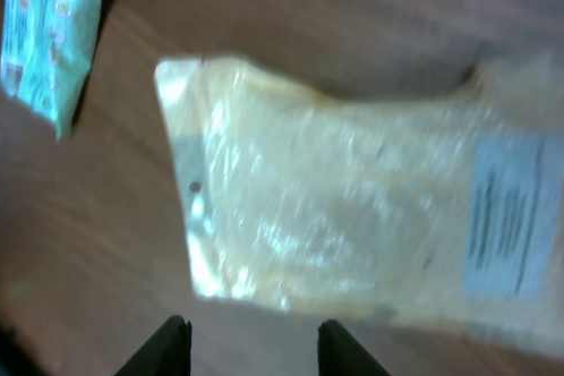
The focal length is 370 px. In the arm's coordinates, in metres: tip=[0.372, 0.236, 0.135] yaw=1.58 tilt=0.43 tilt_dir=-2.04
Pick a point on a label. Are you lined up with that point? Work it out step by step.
Label: at (519, 174)
Spot straight below the gripper: (352, 210)
Offset right in the image ≈ 0.081 m
Offset up in the image ≈ 0.027 m
Image right, in the arm's axes = (cos(yaw), sin(yaw)) = (cos(1.58), sin(1.58)) = (-0.009, 1.000)
Image up, in the arm's axes = (-sin(yaw), cos(yaw)) = (-1.000, -0.009)
Move = offset right × image right + offset up × image up = 0.081 × (-0.009, 1.000) + 0.027 × (-1.000, -0.009) = (-0.028, 0.081) m
Target = tip + move = (0.372, 0.236) + (-0.028, 0.081) = (0.344, 0.317) m
Distance to move = √((-0.028)² + 0.081²) = 0.086 m
Lined up (within 0.02 m)? 0.086 ≥ 0.02, so no
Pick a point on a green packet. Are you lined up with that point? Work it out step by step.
Green packet: at (51, 26)
Spot straight below the gripper: (352, 210)
Offset right in the image ≈ -0.208 m
Offset up in the image ≈ 0.115 m
Image right, in the arm's axes = (cos(yaw), sin(yaw)) = (cos(1.58), sin(1.58)) = (-0.009, 1.000)
Image up, in the arm's axes = (-sin(yaw), cos(yaw)) = (-1.000, -0.009)
Move = offset right × image right + offset up × image up = -0.208 × (-0.009, 1.000) + 0.115 × (-1.000, -0.009) = (-0.113, -0.209) m
Target = tip + move = (0.372, 0.236) + (-0.113, -0.209) = (0.259, 0.027) m
Distance to move = √((-0.113)² + (-0.209)²) = 0.238 m
Lined up (within 0.02 m)? 0.238 ≥ 0.02, so no
